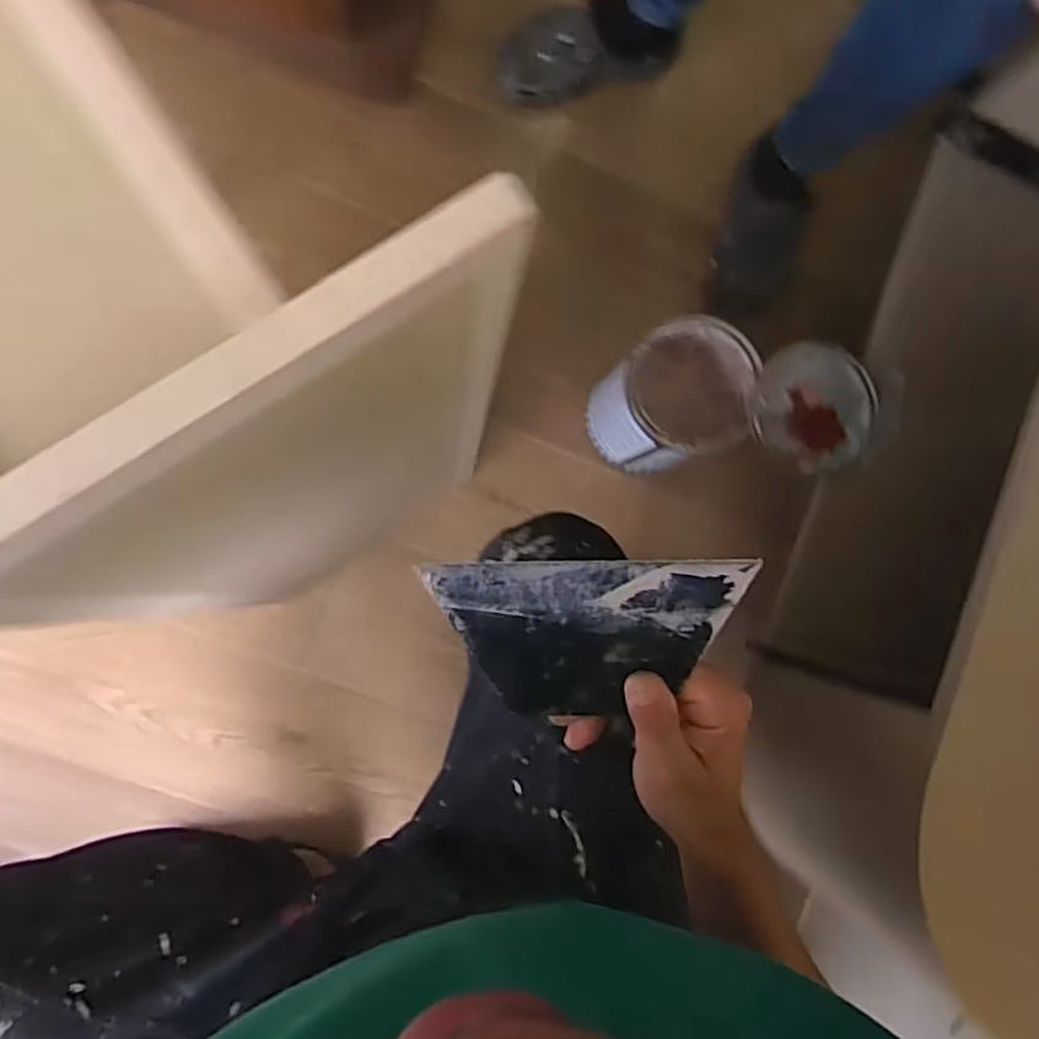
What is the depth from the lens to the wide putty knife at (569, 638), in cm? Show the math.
Edge pixels: (420, 573), (758, 573)
Real span across the view ~ 16.1 cm
Span in the image = 758 - 420 = 338 px
Focal length ~ 720 px
Depth = focal length * real span / span in the image = 720 * 16.1 / 338 = 34.3 cm
